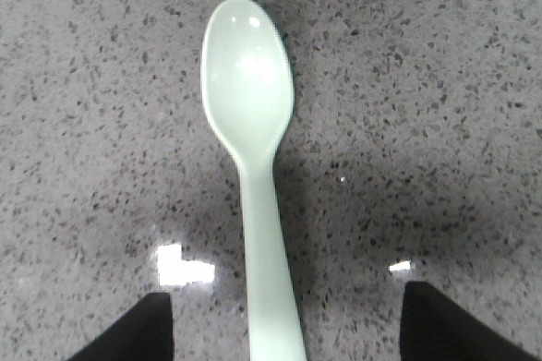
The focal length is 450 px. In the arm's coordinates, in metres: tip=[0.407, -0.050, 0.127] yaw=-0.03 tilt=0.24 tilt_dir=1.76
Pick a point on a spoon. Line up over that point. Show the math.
Spoon: pixel (246, 85)
Spot straight below the gripper: (290, 265)
Gap right in the picture ≈ -0.017 m
Gap up in the picture ≈ 0.064 m
Picture right, in the arm's axes = (cos(yaw), sin(yaw)) = (cos(-0.03), sin(-0.03)) = (1.000, -0.030)
Picture up, in the arm's axes = (-sin(yaw), cos(yaw)) = (0.030, 1.000)
Move = gap right × picture right + gap up × picture up = -0.017 × (1.000, -0.030) + 0.064 × (0.030, 1.000) = (-0.015, 0.065) m
Target = tip + move = (0.407, -0.050) + (-0.015, 0.065) = (0.392, 0.015) m
Distance to move = √((-0.015)² + 0.065²) = 0.067 m
Lined up already (within 0.02 m)? 0.067 ≥ 0.02, so no
